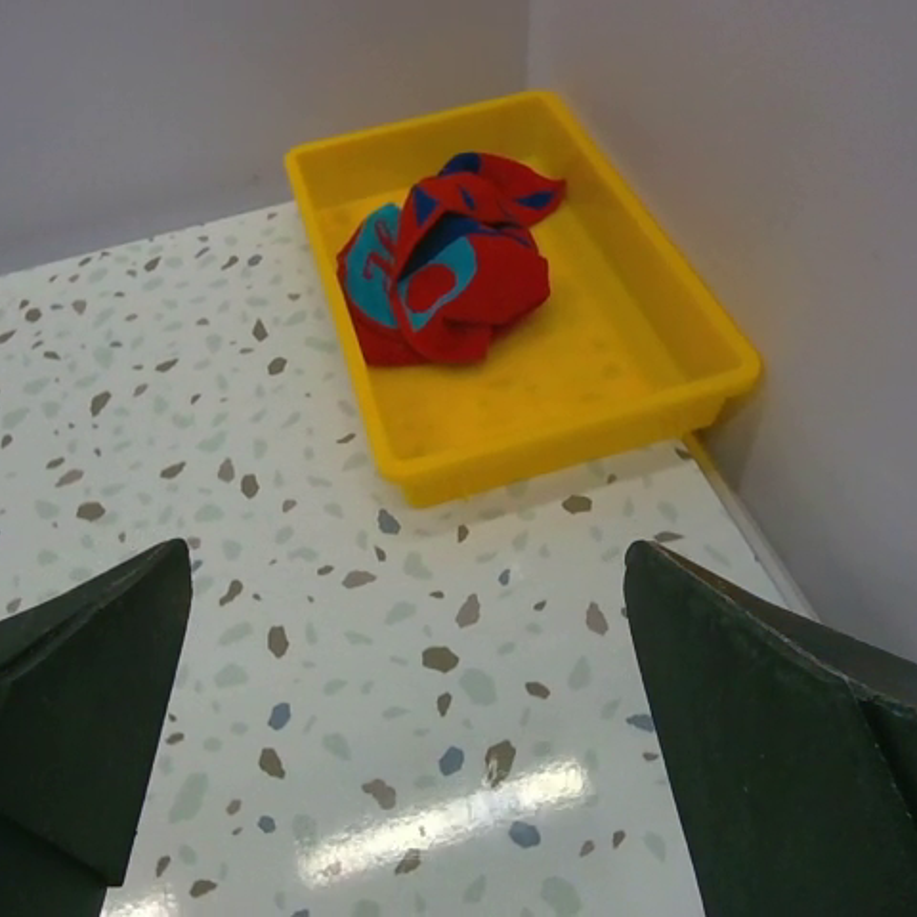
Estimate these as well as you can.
**How far to go forward till I'm level with the yellow tray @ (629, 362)? Roughly is fine.**
33 centimeters

**Should the jaws be shifted right to match up with the yellow tray? Write 1 for yes and 0 for no.**
1

